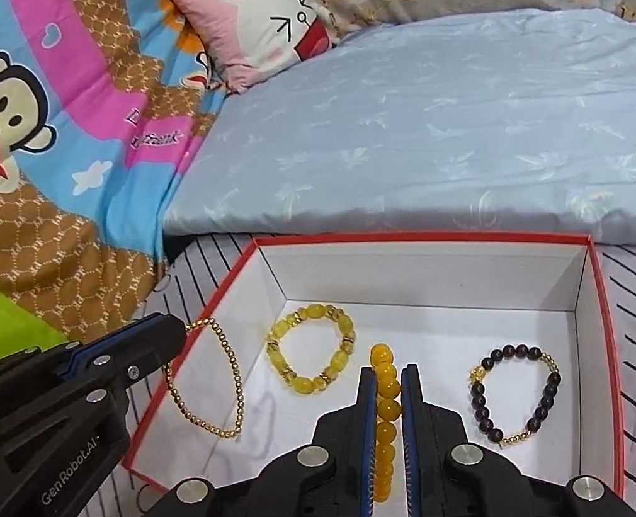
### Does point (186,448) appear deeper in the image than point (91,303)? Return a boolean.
False

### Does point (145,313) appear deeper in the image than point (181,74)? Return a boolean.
False

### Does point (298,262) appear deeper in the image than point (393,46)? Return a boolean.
False

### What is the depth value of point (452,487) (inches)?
2.5 in

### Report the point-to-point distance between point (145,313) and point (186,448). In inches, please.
7.9 in

